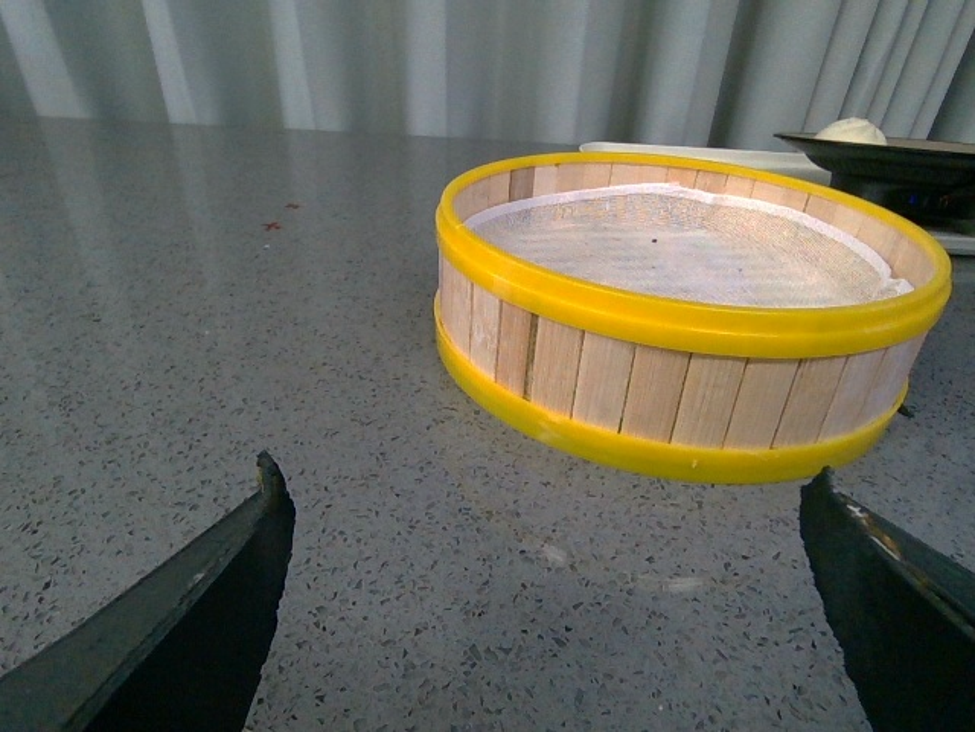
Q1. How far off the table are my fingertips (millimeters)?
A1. Roughly 71 millimeters

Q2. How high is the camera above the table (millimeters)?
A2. Roughly 142 millimeters

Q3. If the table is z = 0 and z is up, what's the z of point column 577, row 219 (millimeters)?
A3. Roughly 34 millimeters

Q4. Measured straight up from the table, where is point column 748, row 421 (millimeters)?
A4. Roughly 26 millimeters

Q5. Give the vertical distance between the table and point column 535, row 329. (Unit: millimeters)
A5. Roughly 45 millimeters

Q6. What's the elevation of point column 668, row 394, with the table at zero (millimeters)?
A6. Roughly 34 millimeters

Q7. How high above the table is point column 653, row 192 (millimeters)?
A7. Roughly 48 millimeters

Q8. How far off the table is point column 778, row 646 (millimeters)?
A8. Roughly 0 millimeters

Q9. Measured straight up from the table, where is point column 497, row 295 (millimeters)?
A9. Roughly 53 millimeters

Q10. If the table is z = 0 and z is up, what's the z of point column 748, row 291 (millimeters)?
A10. Roughly 29 millimeters

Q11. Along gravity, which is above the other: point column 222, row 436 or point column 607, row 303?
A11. Point column 607, row 303

